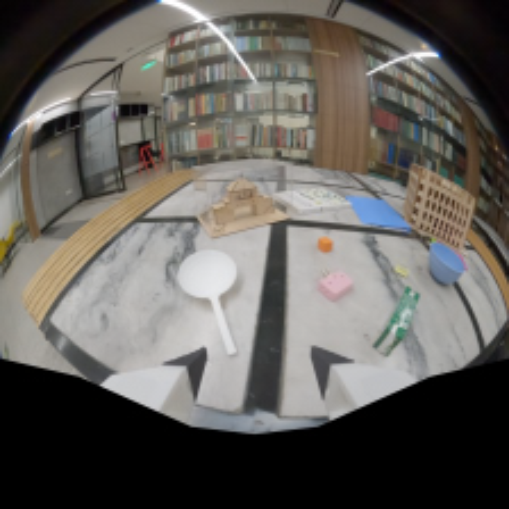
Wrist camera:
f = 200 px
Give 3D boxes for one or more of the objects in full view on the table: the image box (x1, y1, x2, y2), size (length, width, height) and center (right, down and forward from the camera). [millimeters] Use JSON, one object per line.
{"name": "green package", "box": [373, 286, 420, 357], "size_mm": [128, 42, 54], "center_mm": [254, 117, 262]}
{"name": "pink block", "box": [318, 273, 352, 300], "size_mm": [66, 47, 22], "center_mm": [164, 64, 371]}

